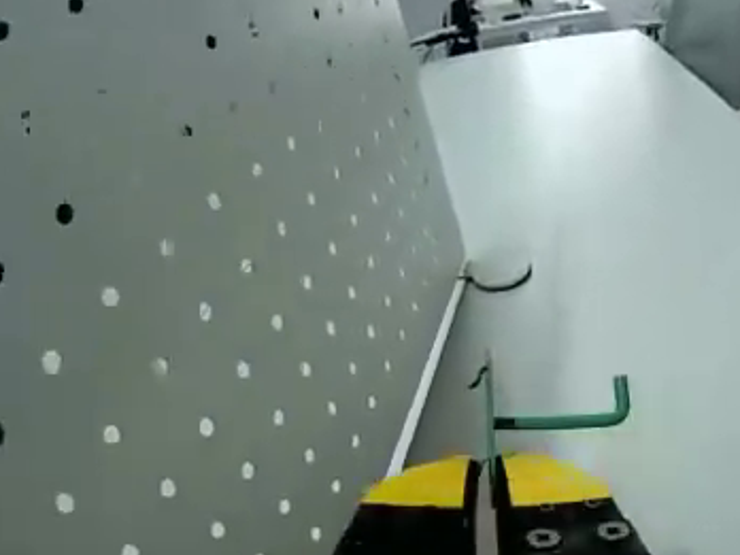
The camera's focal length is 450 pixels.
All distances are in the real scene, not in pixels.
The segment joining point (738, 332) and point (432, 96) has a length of 39.4 inches.
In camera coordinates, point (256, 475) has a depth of 6.0 inches.
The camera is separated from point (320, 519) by 7.1 inches.
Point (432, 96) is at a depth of 42.4 inches.
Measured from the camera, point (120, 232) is 4.5 inches away.
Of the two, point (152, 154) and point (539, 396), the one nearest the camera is point (152, 154).
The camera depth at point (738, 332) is 8.4 inches.
